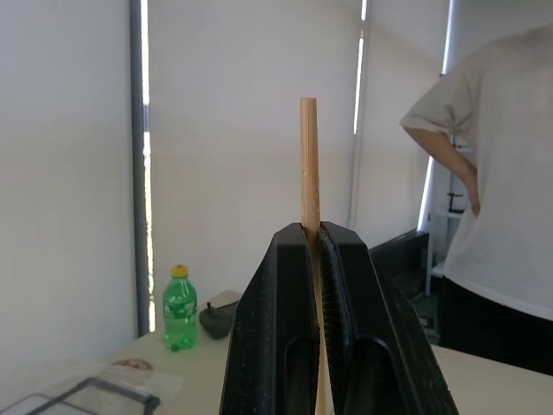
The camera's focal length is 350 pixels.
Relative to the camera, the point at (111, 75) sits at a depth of 0.803 meters.
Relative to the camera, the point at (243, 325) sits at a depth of 0.064 meters.
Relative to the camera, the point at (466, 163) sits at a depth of 0.940 meters.
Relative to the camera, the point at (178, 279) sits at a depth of 0.662 meters.
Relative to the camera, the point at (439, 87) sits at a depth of 0.954 meters.
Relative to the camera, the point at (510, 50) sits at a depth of 0.868 meters.
